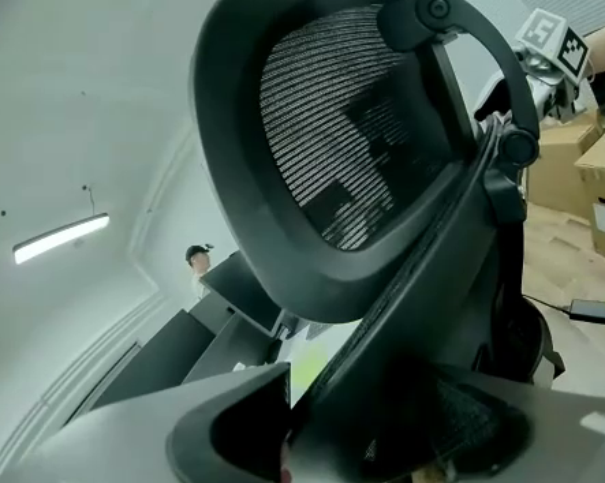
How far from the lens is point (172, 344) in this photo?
0.772m

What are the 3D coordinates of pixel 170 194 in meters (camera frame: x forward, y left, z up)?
(2.877, 1.923, 0.702)

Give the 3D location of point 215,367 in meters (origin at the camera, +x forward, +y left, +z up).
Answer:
(0.675, 0.343, -0.449)

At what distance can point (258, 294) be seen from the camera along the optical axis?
77.2 centimetres

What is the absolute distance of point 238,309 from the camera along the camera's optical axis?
0.645 metres

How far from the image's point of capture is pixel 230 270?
0.772 meters

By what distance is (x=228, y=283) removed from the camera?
71.4 centimetres

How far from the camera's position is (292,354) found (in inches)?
27.06

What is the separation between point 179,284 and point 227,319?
283.3 cm

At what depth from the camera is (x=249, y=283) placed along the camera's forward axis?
30.96 inches

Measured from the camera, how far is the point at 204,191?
108.93 inches

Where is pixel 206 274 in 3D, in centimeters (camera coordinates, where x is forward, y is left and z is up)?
(68.2, 32.2, -10.5)

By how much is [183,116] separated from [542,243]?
3.444 meters

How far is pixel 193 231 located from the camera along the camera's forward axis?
2980 millimetres
